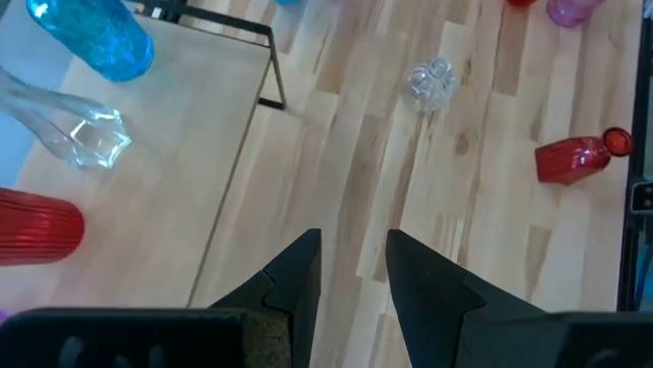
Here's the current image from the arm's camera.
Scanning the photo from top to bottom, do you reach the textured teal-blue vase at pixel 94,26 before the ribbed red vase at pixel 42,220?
yes
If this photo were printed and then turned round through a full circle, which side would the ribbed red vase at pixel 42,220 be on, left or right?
left
